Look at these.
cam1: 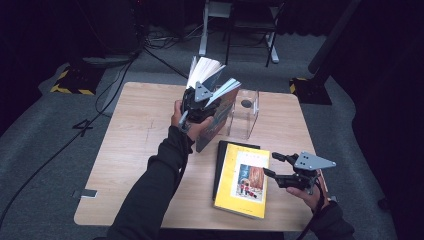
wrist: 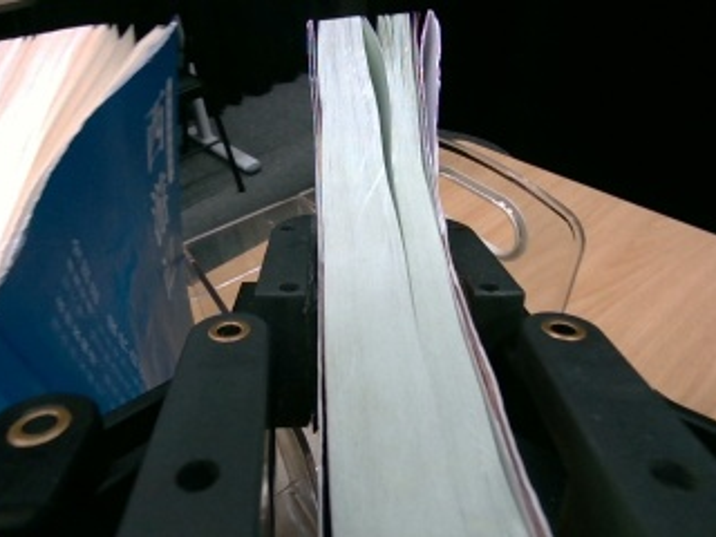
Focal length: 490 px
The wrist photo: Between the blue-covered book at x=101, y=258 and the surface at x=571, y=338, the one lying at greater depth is the blue-covered book at x=101, y=258.
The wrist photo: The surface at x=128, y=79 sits 5 inches from the camera.
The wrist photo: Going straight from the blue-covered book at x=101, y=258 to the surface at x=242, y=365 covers 3 inches.
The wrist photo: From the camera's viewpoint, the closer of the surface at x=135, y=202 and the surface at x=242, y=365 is the surface at x=242, y=365.
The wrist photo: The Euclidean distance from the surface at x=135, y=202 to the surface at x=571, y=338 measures 5 inches.
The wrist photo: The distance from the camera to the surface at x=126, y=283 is 6 inches.
